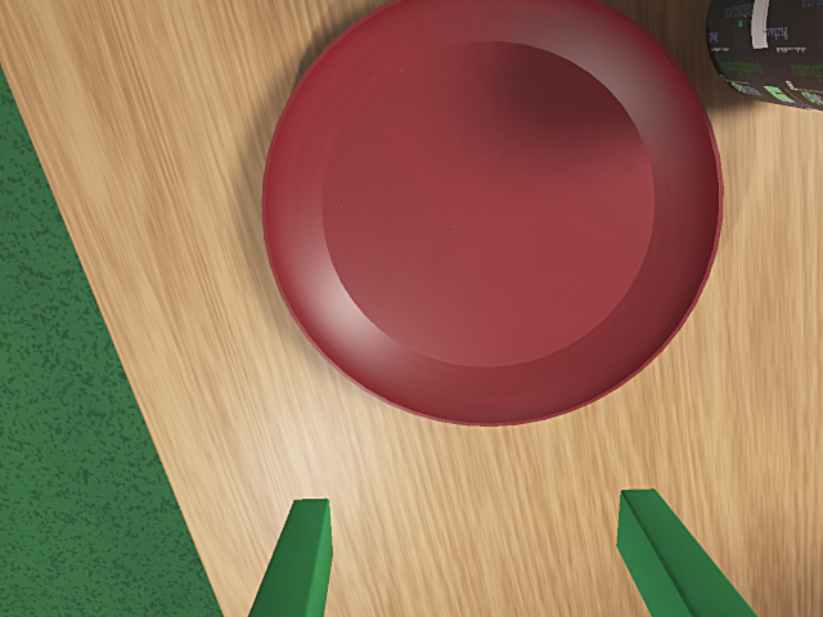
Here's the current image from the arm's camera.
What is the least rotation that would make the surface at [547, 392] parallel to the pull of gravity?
49 deg.
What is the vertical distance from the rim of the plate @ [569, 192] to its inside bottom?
19 millimeters.
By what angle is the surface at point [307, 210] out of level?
36 deg.
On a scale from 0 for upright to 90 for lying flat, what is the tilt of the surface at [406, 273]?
90 deg.
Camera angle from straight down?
22 deg.
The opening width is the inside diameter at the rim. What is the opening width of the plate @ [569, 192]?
196 millimeters.
